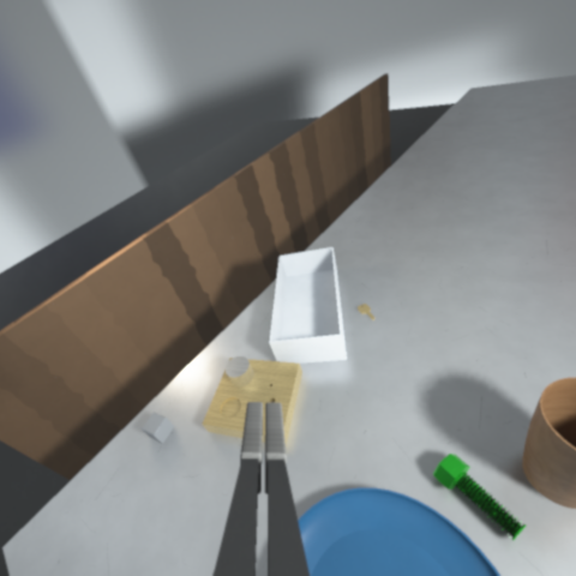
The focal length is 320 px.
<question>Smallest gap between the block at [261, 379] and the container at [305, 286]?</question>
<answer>approximately 1.0 centimetres</answer>
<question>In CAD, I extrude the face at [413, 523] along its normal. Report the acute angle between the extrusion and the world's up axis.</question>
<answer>approximately 22°</answer>
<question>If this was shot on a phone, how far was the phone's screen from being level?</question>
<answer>approximately 51°</answer>
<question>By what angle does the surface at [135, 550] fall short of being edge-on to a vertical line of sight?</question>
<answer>approximately 90°</answer>
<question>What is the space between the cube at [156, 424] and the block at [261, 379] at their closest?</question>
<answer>approximately 6.1 centimetres</answer>
